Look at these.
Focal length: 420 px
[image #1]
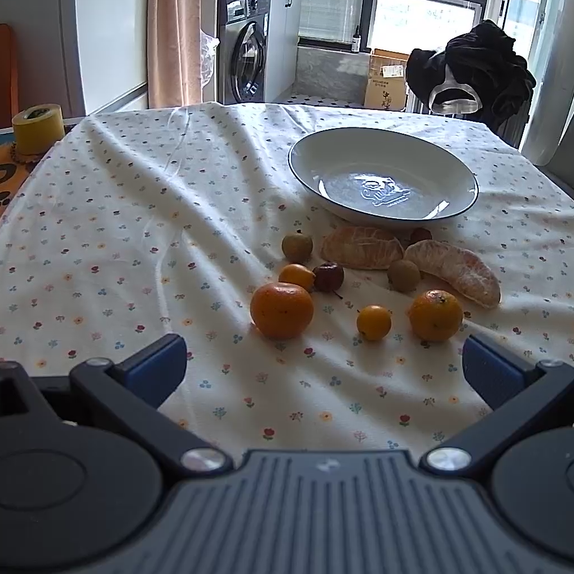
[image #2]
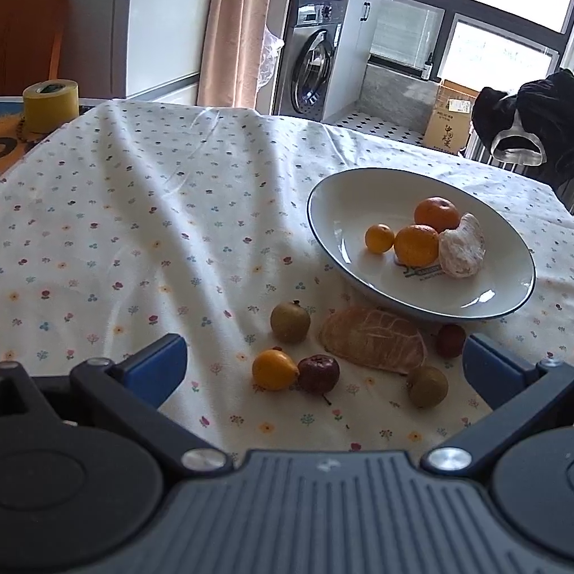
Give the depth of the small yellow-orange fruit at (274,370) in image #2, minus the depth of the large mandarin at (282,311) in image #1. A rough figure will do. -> -5 cm
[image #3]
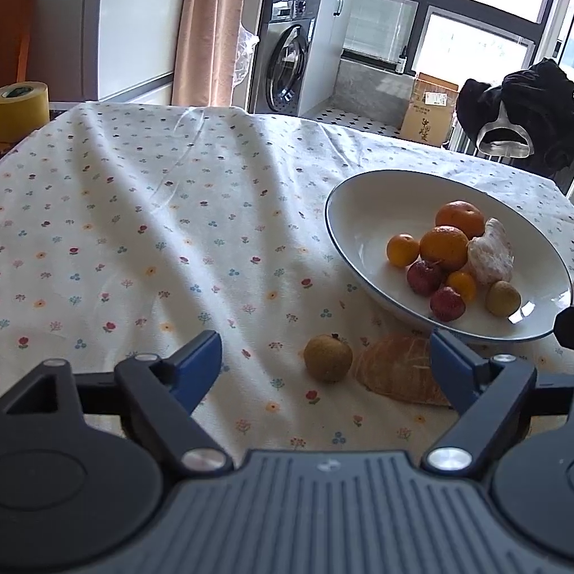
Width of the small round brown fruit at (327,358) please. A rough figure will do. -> 3 cm
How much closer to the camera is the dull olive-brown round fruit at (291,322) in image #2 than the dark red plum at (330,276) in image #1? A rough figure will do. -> 6 cm
